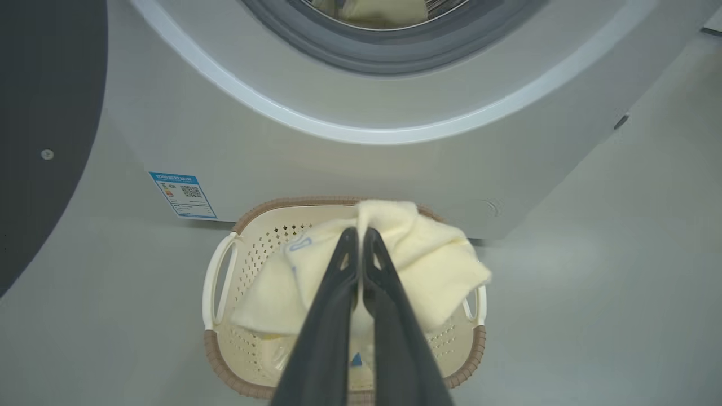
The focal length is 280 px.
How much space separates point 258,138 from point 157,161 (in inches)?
6.12

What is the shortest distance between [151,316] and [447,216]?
48.9 centimetres

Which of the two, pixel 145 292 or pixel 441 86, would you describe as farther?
pixel 145 292

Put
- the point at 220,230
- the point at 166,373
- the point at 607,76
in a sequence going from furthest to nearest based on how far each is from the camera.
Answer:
1. the point at 220,230
2. the point at 166,373
3. the point at 607,76

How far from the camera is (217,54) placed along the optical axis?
0.273m

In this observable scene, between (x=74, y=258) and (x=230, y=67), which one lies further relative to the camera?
(x=74, y=258)

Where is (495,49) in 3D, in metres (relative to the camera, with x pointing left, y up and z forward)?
(-0.135, 0.145, 0.272)

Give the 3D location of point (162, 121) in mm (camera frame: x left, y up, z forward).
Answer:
(230, 86, 317)

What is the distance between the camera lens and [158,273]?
449 millimetres

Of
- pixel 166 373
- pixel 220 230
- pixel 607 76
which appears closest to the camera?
pixel 607 76

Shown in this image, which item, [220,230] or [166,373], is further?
[220,230]

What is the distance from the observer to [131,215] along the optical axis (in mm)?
495

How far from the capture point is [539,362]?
41.7 cm

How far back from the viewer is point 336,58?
0.279 metres

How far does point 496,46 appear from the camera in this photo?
0.885 feet

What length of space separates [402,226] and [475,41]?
240 millimetres

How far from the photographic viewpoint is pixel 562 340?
441 mm

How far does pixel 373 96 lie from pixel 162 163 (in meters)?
0.298

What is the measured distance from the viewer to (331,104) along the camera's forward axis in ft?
1.049

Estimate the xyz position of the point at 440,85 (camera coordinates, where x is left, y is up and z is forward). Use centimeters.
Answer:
(-8.8, 12.0, 30.2)

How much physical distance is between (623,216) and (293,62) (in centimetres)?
79.9

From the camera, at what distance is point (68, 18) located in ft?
0.557

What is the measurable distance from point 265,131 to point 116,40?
155 mm
